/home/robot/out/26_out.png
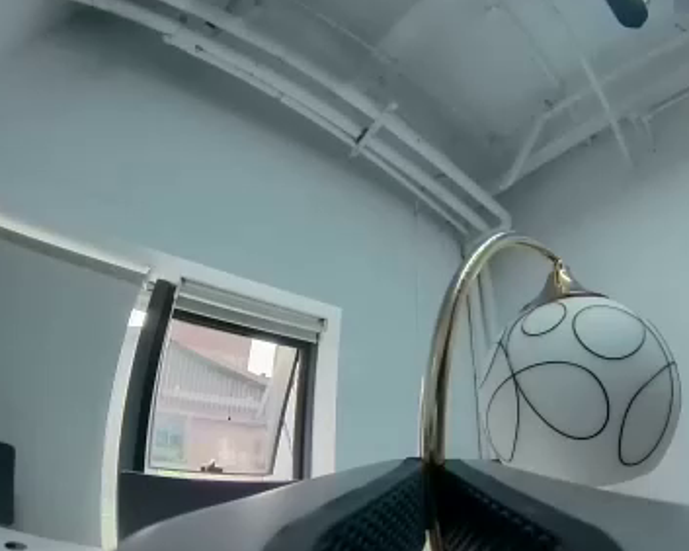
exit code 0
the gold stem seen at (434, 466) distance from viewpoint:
0.09m
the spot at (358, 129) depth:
1.63m
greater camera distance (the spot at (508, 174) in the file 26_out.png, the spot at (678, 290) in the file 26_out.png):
The spot at (508, 174) in the file 26_out.png
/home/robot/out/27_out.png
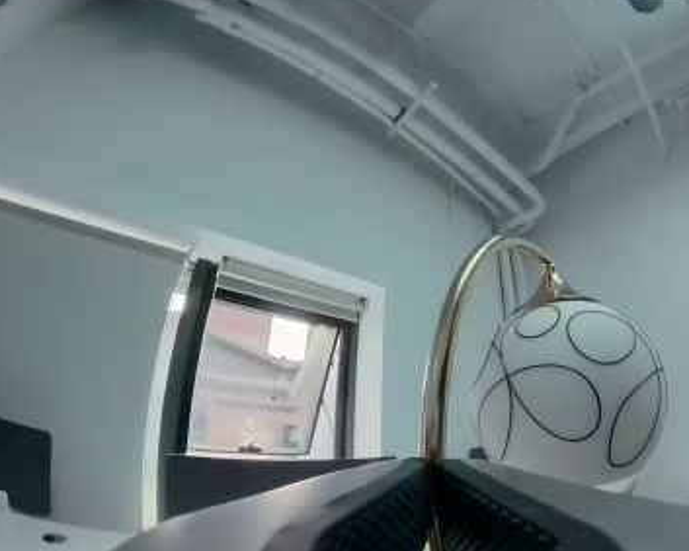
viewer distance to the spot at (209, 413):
1.15m
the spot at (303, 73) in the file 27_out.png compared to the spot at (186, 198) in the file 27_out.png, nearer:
The spot at (186, 198) in the file 27_out.png
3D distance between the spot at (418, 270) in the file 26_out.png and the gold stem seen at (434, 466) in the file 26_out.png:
1.82m
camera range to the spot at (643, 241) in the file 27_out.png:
1.31m
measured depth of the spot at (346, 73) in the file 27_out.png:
1.42m
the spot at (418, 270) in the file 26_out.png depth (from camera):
1.85m
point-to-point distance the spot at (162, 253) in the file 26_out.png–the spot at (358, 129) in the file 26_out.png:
1.16m
